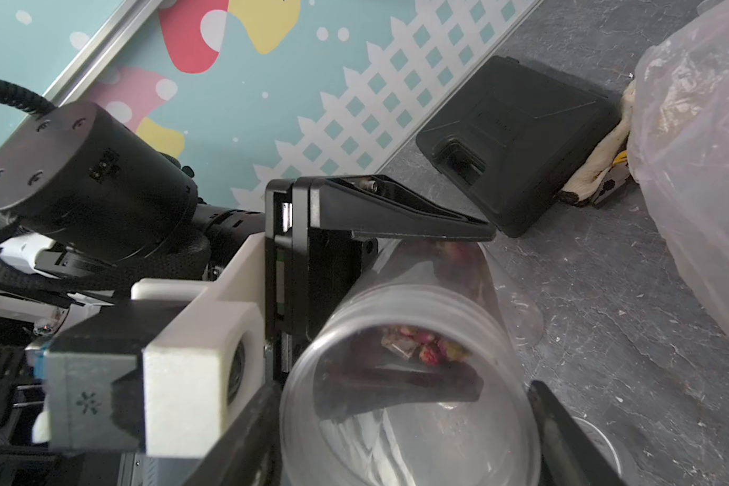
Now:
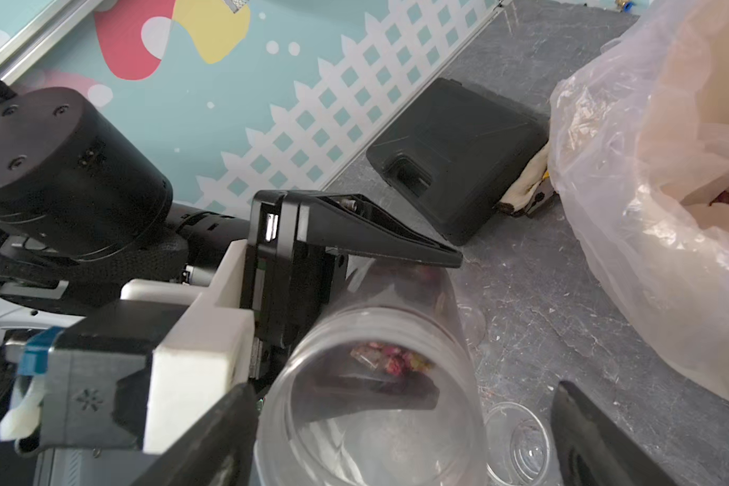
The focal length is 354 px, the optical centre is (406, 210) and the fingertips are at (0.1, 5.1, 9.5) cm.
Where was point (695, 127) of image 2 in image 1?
out of view
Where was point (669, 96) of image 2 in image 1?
out of view
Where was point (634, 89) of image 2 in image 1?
out of view
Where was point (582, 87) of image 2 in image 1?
[681, 53]
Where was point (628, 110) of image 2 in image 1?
out of view
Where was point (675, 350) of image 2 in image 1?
out of view
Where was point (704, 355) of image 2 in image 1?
out of view
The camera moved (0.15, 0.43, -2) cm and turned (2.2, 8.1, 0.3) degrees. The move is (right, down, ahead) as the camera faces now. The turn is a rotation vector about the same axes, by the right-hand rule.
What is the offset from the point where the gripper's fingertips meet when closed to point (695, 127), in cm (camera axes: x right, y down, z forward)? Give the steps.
Same point in image 1: out of view, so can't triangulate
Depth ≈ 17.4 cm
Right of the camera ≈ 14.2 cm
Down from the camera ≈ -3.8 cm
From the fingertips = (right, down, depth) - fingertips = (14.2, -3.8, 17.4) - (0.1, 5.1, 9.5) = (14.1, -8.9, 7.9) cm
Between the fingers? no
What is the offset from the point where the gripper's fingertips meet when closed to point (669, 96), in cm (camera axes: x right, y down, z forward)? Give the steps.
Same point in image 1: out of view, so can't triangulate
Depth ≈ 17.2 cm
Right of the camera ≈ 12.8 cm
Down from the camera ≈ -5.1 cm
From the fingertips = (right, down, depth) - fingertips = (12.8, -5.1, 17.2) - (0.1, 5.1, 9.5) = (12.7, -10.2, 7.7) cm
Between the fingers? no
